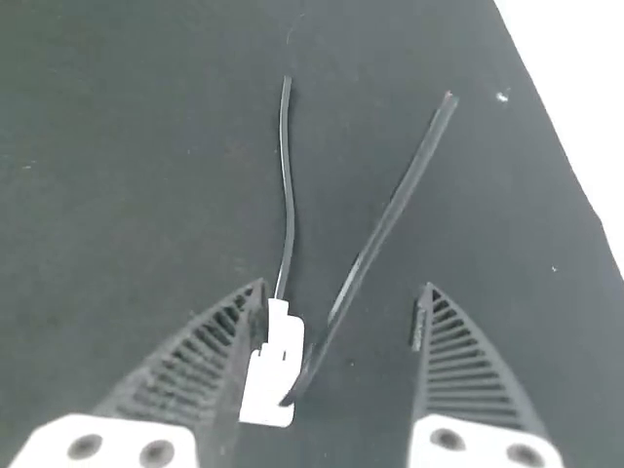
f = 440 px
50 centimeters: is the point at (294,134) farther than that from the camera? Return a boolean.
False

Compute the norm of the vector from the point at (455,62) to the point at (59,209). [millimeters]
Roughly 259 millimeters

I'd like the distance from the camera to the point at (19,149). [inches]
Roughly 8.6 inches

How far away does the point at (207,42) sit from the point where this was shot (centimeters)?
Roughly 25.5 centimeters

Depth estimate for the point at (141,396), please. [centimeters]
Roughly 8.5 centimeters

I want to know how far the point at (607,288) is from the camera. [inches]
Roughly 11.4 inches

